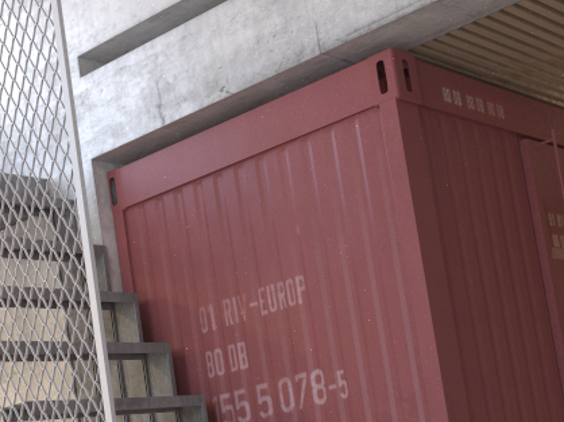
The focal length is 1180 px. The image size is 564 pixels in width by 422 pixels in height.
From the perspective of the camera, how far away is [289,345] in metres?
5.49

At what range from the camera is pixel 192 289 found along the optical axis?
5.96 m

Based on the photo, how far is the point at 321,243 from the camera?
5.41 metres

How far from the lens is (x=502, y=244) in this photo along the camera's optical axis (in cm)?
556

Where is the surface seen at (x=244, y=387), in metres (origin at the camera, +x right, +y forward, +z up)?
(-0.18, 5.65, -0.84)

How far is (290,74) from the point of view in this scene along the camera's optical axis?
18.2ft

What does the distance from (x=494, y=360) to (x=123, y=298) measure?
1901 millimetres

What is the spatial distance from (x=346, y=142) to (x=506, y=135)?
966 millimetres

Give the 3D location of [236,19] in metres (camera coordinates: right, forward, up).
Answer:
(-0.20, 5.72, 0.88)

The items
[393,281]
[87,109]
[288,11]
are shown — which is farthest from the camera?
[87,109]

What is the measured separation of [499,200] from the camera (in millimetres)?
5658

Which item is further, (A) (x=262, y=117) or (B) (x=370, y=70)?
(A) (x=262, y=117)

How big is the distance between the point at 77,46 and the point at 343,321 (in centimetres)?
225

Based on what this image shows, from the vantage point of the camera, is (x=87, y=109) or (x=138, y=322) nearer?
(x=138, y=322)

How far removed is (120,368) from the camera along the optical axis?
6.07m

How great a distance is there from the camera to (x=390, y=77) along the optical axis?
5.19 metres

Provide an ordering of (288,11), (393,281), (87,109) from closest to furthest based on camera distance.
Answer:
(393,281) < (288,11) < (87,109)

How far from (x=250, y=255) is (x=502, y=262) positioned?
1.20 m

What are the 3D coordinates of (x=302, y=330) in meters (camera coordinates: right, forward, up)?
(0.09, 5.43, -0.55)

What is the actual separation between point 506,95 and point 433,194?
96 centimetres

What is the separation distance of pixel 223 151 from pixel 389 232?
109 cm

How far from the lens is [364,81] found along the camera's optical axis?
5.29 metres

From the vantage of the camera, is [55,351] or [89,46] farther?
[89,46]
